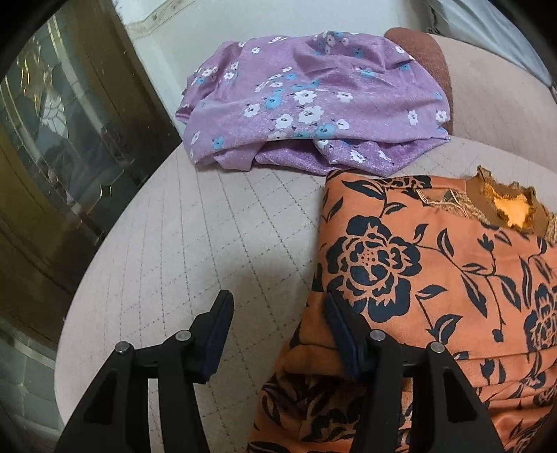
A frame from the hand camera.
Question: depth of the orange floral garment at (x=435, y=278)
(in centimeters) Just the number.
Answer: 11.8

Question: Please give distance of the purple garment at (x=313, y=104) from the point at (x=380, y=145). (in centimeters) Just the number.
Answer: 9.7

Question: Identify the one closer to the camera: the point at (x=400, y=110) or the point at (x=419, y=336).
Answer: point at (x=419, y=336)

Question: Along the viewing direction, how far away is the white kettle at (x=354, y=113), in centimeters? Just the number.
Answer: Not in this picture.

